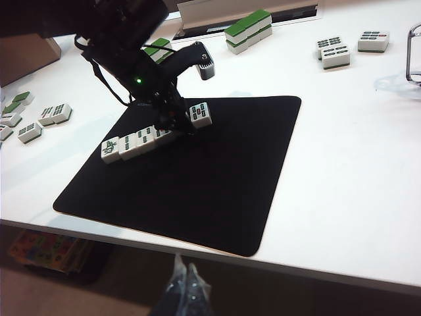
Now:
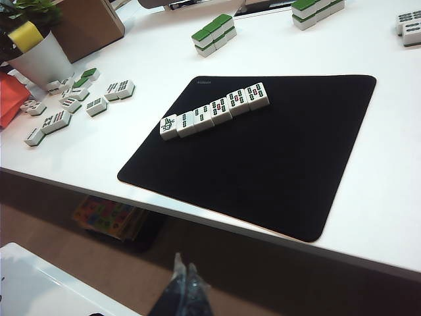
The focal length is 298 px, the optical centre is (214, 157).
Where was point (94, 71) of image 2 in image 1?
[27, 95]
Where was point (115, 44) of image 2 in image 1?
[50, 66]
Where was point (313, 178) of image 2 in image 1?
[250, 193]
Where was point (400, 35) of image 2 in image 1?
[320, 59]
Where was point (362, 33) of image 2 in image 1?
[288, 57]
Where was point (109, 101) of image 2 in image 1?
[44, 126]
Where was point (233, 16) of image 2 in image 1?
[171, 40]
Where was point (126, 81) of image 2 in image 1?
[62, 105]
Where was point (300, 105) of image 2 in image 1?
[236, 125]
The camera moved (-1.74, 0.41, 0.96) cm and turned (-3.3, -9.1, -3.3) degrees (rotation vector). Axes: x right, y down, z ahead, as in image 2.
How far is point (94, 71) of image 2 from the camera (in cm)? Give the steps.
Same point in image 1: (27, 95)
Lens distortion: small
With the camera's turn undone = (27, 95) rotated by (3.3, 9.1, 3.3) degrees = (89, 74)
Shift in x = 89 − 94 = -5 px, too small to triangulate
Depth ≈ 88.6 cm
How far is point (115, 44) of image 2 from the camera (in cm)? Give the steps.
Same point in image 1: (50, 66)
Lens distortion: small
With the camera's turn undone = (50, 66) rotated by (3.3, 9.1, 3.3) degrees = (110, 46)
Shift in x = 110 − 115 = -5 px, too small to triangulate
Depth ≈ 101.7 cm
